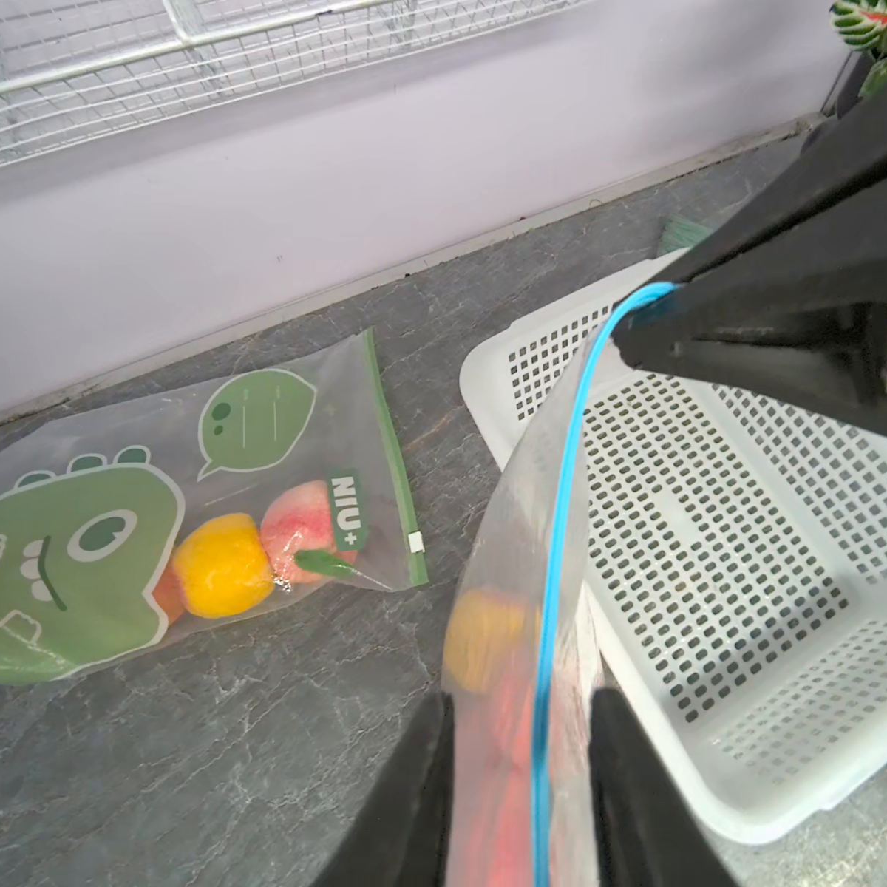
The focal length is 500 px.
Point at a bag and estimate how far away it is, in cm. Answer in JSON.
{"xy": [173, 512], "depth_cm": 37.8}
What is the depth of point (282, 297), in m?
0.573
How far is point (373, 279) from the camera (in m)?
0.571
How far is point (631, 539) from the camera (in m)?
0.434
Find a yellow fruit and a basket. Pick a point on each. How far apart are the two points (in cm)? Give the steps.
Yellow fruit: pixel (222, 562), depth ≈ 36.4 cm
Basket: pixel (803, 605), depth ≈ 41.0 cm
Offset across the image ≈ 45.4 cm
Depth offset = 41.0 - 36.4 = 4.6 cm
Distance = √(offset across the image² + depth offset²) = √(45.4² + 4.6²) = 45.6 cm
